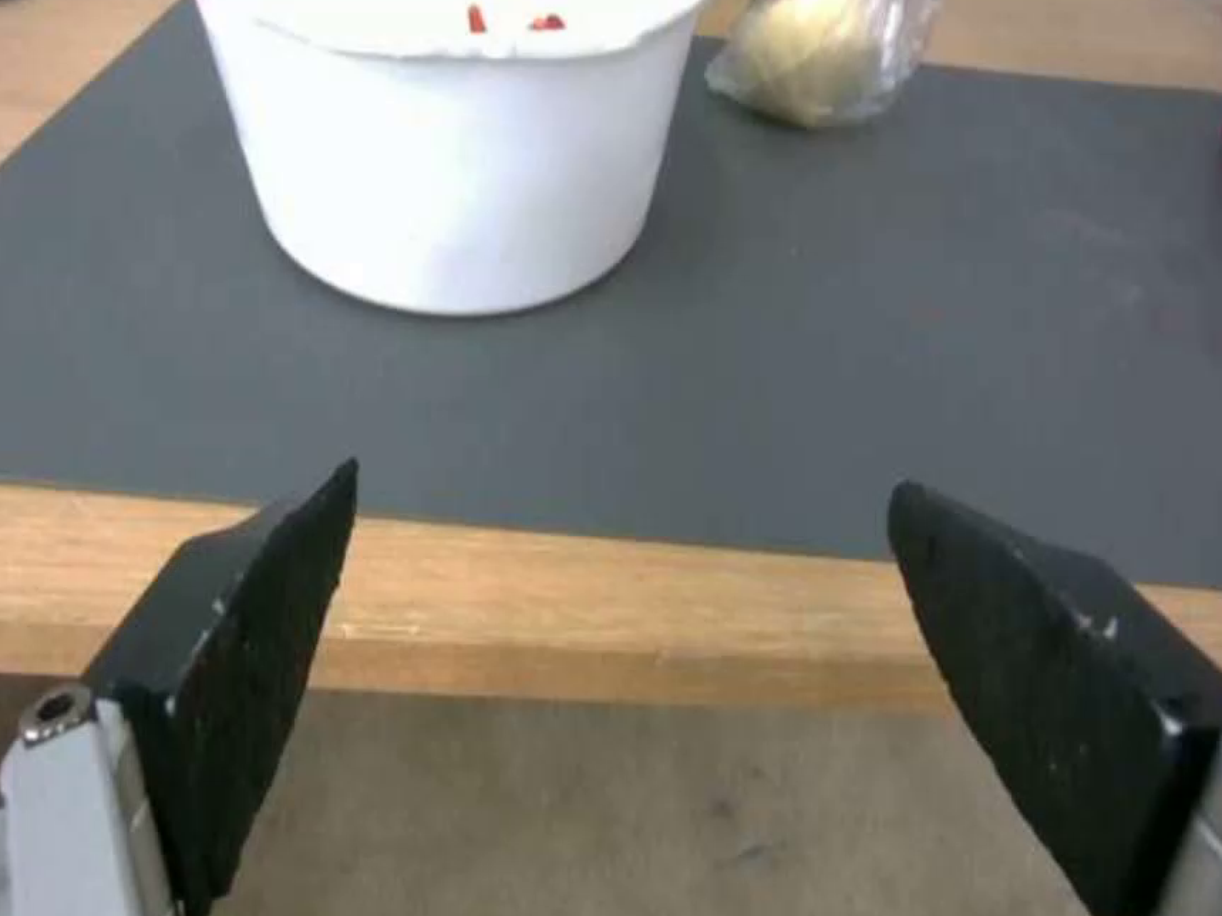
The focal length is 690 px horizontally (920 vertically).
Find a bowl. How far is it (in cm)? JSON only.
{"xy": [454, 145], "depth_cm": 23.8}
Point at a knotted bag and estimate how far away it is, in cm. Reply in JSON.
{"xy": [818, 56], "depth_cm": 38.4}
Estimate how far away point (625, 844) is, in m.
0.934
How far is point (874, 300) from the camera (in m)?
0.326
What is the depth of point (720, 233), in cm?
34.8
